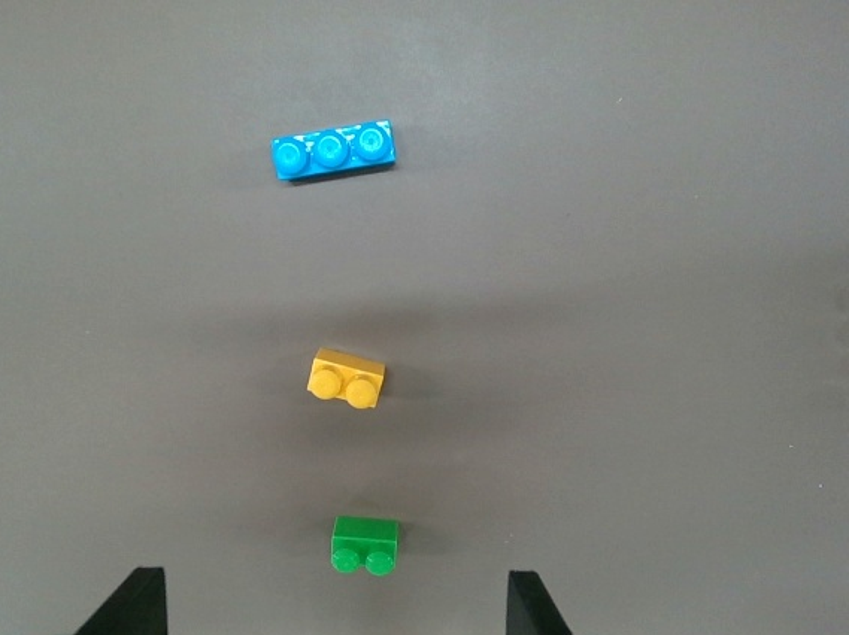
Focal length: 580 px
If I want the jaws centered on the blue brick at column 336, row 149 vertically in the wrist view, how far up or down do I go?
Looks like 200 mm up.
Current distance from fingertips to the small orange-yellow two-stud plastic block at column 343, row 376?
About 340 mm straight-line.
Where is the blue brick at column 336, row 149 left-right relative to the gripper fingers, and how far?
I'd say 20 mm left.
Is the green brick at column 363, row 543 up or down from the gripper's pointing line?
Shift down.
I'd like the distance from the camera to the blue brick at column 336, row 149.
It's about 436 mm away.
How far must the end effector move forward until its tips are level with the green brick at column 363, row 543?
It's 377 mm.
